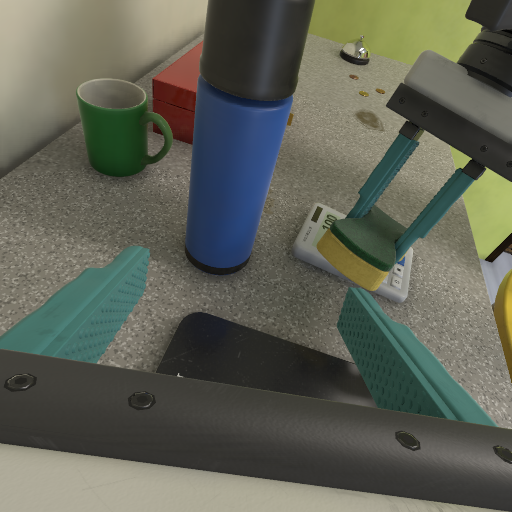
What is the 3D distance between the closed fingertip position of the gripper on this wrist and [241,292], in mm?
203

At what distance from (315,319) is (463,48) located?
1508 millimetres

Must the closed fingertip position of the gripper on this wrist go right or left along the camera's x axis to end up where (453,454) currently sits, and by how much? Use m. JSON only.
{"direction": "right", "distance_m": 0.042}

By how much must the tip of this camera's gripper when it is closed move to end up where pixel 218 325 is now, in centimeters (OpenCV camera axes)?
(-3.0, 4.7, 14.8)

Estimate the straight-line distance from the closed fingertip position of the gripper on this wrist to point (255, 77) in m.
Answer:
0.148

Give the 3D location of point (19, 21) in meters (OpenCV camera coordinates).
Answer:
(-0.265, -0.263, 0.403)

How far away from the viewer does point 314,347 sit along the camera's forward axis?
359mm

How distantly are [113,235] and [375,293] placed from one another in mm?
310

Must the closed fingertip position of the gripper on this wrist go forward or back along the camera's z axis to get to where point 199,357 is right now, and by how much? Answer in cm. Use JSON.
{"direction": "forward", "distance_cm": 12.4}

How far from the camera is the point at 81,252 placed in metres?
0.380

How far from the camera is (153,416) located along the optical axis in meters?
0.061

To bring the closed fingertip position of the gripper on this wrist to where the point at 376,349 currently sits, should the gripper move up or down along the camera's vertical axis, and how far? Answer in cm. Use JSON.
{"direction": "down", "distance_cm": 2.0}

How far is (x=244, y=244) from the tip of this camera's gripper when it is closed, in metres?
0.186

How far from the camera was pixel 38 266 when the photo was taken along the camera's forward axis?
359 mm

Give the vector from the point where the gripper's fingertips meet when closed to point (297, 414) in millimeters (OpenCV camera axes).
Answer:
(13, 13, -116)

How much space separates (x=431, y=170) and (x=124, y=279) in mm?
658

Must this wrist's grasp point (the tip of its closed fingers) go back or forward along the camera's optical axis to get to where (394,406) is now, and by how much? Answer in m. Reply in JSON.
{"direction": "back", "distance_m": 0.062}

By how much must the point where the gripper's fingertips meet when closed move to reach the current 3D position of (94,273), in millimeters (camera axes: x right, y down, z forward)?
(-56, -11, -50)

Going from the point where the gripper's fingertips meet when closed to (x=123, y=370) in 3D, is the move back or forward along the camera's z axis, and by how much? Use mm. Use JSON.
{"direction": "back", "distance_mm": 114}

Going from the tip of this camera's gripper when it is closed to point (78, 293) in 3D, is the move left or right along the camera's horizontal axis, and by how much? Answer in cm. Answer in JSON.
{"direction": "left", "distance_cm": 5.3}
